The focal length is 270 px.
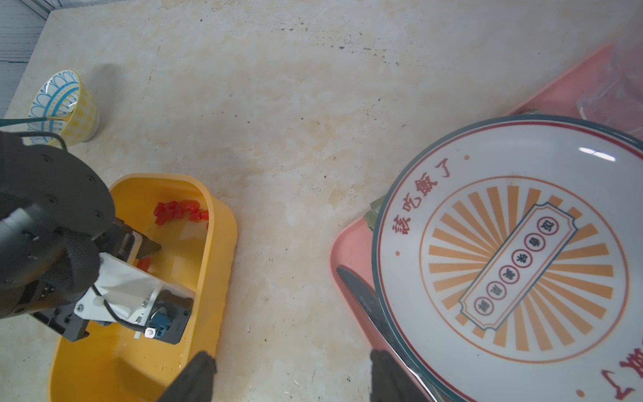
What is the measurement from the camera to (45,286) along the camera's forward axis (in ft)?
0.53

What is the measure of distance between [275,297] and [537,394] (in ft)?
0.69

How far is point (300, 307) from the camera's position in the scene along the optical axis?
0.27 m

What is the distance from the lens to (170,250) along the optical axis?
1.055 ft

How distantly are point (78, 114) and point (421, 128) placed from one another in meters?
0.47

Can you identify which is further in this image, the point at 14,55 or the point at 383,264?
the point at 14,55

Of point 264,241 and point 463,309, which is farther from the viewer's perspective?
point 264,241

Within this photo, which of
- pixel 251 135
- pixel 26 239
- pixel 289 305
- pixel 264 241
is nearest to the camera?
pixel 26 239

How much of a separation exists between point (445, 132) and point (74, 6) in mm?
806

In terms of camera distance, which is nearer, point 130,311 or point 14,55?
point 130,311

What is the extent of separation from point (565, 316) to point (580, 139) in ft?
0.39

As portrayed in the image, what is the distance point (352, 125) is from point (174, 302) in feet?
0.78

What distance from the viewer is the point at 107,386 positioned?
28.6 cm

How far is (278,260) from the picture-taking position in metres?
0.29

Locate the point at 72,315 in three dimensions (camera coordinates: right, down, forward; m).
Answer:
(-0.218, 0.093, 0.216)

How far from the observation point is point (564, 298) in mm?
210

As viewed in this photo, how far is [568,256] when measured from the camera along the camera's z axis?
214 mm

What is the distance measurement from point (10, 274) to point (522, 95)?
39.6cm

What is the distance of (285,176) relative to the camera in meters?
0.31

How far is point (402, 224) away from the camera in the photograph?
23.6 centimetres

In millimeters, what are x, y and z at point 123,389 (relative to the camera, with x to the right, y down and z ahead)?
(-230, 204, 293)

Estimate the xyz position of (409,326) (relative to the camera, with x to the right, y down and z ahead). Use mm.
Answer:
(66, 90, 219)

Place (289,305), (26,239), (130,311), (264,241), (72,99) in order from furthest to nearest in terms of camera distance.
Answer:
(72,99) → (264,241) → (289,305) → (130,311) → (26,239)
